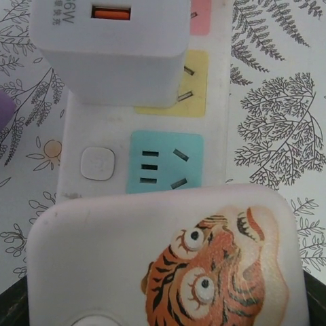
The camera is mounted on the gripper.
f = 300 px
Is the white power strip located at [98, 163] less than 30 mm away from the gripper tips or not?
nope
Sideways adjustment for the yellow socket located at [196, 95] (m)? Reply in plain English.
The horizontal offset in the image from the tool tip to the yellow socket located at [196, 95] is 0.013 m right.
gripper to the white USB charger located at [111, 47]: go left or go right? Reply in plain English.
With the gripper as reference, the white USB charger located at [111, 47] sits to the left.
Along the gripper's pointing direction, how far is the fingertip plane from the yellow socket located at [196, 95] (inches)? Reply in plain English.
In the gripper's forward direction, the gap from the tips to the yellow socket located at [196, 95] measures 2.7 in.
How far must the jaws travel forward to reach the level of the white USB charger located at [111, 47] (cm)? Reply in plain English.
Measured along the approach axis, the fingertips are short of the white USB charger located at [111, 47] by 2.5 cm.
